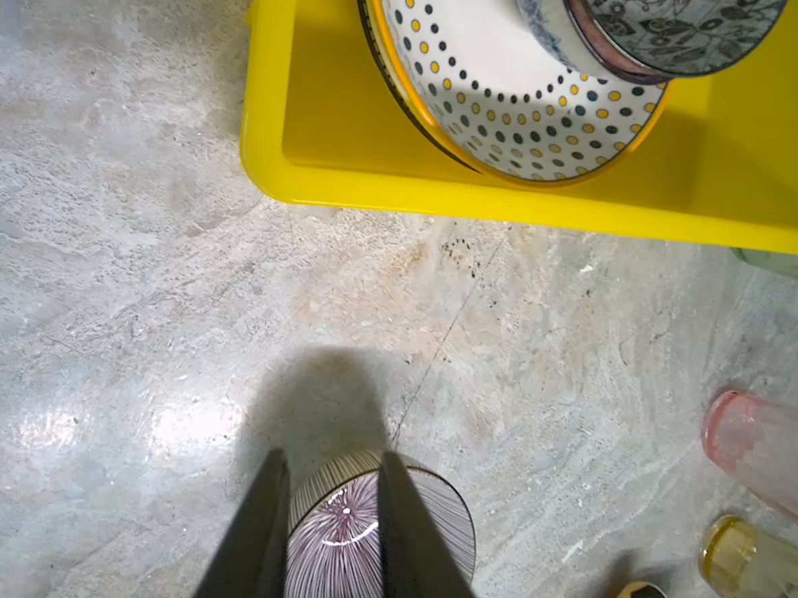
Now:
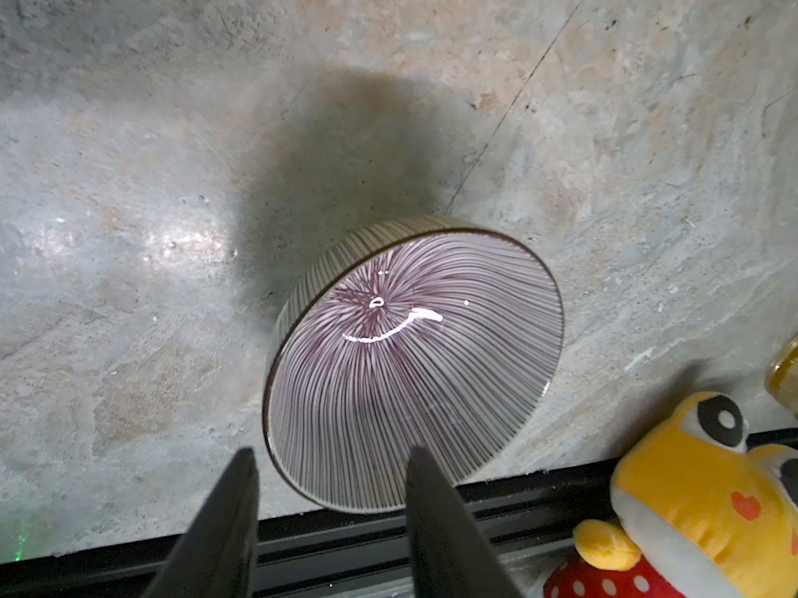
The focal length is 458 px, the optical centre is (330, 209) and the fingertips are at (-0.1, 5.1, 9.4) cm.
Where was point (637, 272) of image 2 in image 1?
[553, 473]
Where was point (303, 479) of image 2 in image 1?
out of view
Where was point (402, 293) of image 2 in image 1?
[365, 502]
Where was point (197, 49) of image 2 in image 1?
[230, 344]
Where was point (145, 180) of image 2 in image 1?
[190, 427]
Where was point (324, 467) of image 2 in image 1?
out of view
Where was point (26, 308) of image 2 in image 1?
[97, 525]
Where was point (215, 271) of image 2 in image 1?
[230, 490]
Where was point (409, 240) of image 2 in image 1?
[360, 476]
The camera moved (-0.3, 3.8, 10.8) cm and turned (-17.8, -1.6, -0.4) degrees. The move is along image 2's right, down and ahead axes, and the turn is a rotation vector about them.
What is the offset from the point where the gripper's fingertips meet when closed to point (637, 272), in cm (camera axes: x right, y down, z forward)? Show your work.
Match in image 1: (553, 473)
Lens distortion: small
Corrected for the turn = (553, 473) rotated by (17.8, 1.6, 0.4) degrees = (541, 311)
Parallax in x = 541 − 637 = -96 px
Pixels from centre = 541 − 330 = 211 px
Depth = (focal length × move right − pixels from centre × move ahead) ÷ parallax = (458 × (-0.3) − 211 × 10.8) ÷ (-96) = (-137.4 − 2278.8) ÷ (-96) = -2416.2 ÷ (-96) = 25.2 cm
Right of the camera ≈ 17.0 cm
Down from the camera ≈ 3.2 cm
Offset = (right, down, depth) − fingertips = (17.0, 3.2, 25.2) − (-0.1, 5.1, 9.4) = (17.1, -1.9, 15.8) cm
Would closing now pinch that exact spot? no
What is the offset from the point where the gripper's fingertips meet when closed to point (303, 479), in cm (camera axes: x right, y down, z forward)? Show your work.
Match in image 1: out of view, so can't triangulate
Depth ≈ 15.6 cm
Right of the camera ≈ -0.9 cm
Down from the camera ≈ 8.6 cm
Offset = (right, down, depth) − fingertips = (-0.9, 8.6, 15.6) − (-0.1, 5.1, 9.4) = (-0.8, 3.5, 6.2) cm
Would closing now pinch that exact spot? no
